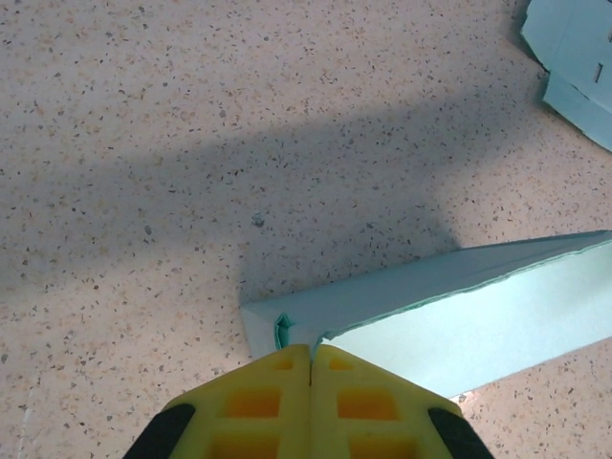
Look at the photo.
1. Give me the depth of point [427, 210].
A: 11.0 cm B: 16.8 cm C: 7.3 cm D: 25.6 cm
D
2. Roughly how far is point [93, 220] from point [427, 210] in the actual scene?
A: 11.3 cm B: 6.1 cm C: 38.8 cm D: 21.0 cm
D
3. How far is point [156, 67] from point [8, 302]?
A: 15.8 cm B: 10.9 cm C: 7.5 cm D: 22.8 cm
A
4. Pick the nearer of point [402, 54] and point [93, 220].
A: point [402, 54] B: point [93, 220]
B
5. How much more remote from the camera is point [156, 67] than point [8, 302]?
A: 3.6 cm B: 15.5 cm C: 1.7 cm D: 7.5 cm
A
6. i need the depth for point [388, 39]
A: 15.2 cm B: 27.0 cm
B
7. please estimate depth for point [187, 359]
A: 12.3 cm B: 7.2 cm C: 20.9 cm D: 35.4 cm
C
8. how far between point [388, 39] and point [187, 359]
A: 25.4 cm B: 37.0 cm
A
